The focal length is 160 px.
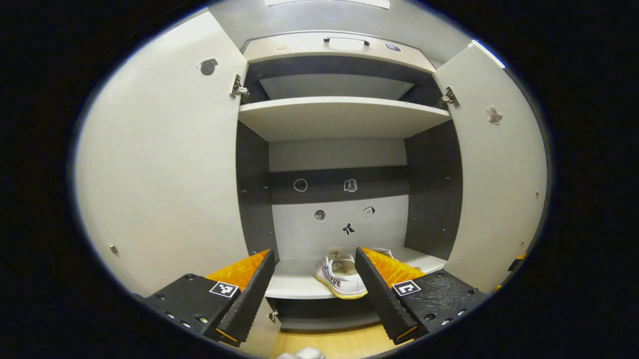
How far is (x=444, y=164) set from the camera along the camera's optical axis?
311mm

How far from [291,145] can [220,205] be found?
36.7 cm

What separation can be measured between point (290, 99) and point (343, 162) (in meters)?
0.311

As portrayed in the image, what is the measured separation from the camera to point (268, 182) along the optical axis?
478 mm

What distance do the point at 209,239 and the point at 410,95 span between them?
1.999 feet

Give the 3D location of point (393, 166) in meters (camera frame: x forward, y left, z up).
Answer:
(0.512, -0.259, 0.058)

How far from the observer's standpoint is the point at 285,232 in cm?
50.4

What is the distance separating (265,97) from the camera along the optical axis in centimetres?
40.1

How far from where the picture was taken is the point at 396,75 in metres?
0.295

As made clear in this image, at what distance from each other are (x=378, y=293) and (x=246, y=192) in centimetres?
31.2

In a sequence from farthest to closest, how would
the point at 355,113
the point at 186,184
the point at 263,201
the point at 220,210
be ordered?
the point at 263,201 > the point at 355,113 > the point at 220,210 > the point at 186,184

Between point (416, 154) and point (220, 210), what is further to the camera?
point (416, 154)

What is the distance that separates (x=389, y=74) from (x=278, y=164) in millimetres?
458

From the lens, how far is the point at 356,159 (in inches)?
20.19

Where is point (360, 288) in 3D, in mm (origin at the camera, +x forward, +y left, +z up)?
(227, -77, -227)

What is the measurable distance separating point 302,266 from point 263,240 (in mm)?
180

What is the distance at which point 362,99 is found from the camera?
24.8 cm

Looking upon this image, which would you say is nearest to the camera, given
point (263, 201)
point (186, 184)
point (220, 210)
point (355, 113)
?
point (186, 184)

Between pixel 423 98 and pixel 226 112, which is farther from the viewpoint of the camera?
pixel 423 98

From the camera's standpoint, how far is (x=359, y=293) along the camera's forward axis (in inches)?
8.86

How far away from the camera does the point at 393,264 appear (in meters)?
0.100

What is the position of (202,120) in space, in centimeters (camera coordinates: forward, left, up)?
(14.2, 14.1, 8.4)

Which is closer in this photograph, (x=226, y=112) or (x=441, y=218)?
(x=226, y=112)
